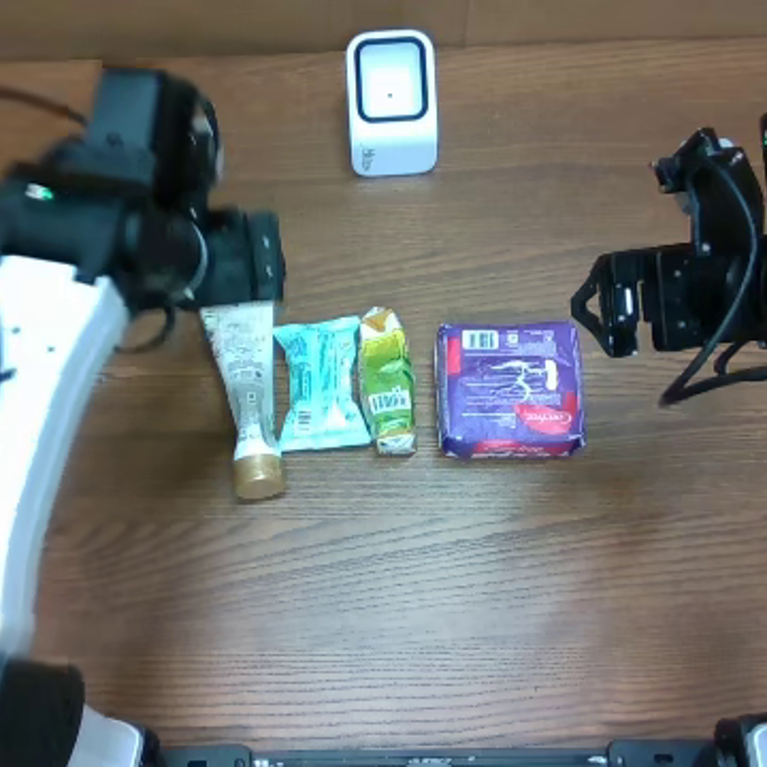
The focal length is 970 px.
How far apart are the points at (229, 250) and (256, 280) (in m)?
0.030
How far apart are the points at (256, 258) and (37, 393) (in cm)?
25.1
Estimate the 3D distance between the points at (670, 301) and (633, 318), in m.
0.025
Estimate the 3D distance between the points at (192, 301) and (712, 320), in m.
0.333
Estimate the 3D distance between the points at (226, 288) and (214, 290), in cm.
0.9
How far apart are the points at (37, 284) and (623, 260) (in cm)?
35.9
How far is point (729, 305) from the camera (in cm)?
58.0
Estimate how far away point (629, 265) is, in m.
0.618
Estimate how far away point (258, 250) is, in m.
0.664
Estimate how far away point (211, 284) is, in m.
0.650
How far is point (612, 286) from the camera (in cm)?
61.3
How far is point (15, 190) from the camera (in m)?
0.478
